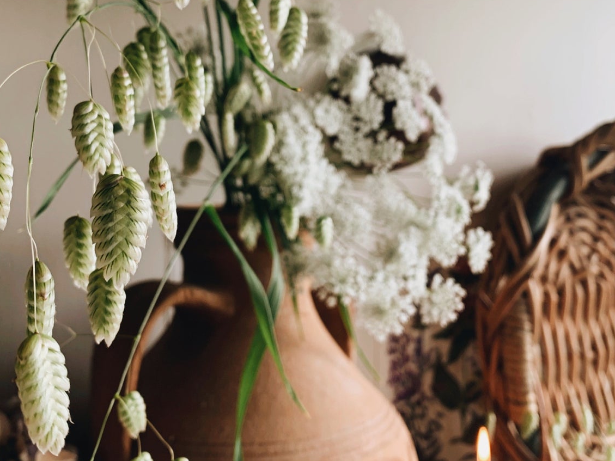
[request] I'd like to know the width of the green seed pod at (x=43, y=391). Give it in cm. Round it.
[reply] 1 cm
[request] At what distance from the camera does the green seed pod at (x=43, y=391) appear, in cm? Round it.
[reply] 24 cm
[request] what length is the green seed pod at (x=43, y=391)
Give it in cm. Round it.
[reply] 3 cm
